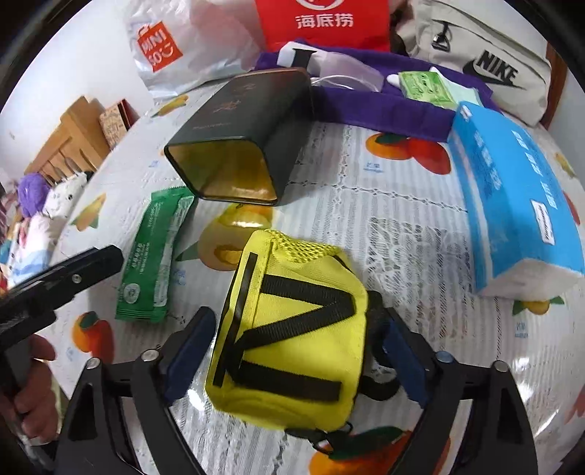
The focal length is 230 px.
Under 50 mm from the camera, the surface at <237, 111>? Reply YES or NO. NO
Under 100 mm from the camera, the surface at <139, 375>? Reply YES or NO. YES
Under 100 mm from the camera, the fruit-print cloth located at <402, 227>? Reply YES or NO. NO
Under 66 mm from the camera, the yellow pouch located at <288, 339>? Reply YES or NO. NO
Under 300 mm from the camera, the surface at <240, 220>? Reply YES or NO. YES
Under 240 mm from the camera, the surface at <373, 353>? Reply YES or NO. YES
